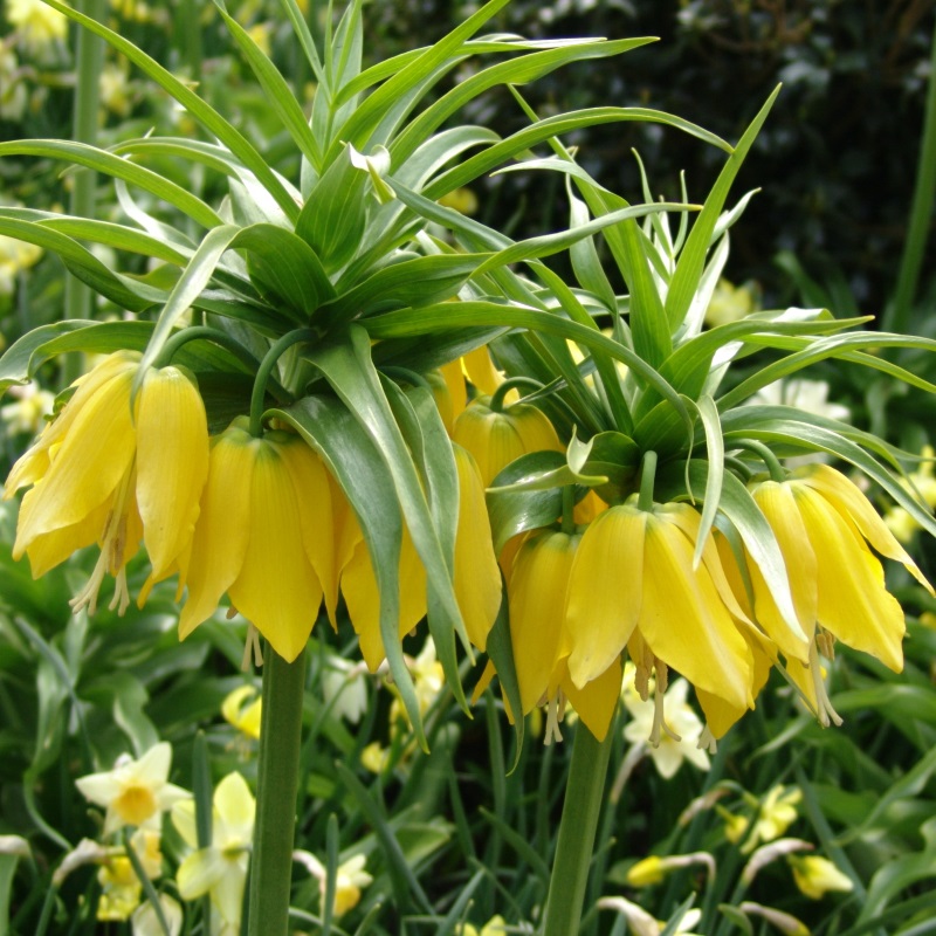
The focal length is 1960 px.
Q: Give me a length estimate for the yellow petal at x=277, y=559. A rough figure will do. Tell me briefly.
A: Around 0.05 meters long.
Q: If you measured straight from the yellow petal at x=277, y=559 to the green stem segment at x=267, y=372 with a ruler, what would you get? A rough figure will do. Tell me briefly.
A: Approximately 0.04 meters.
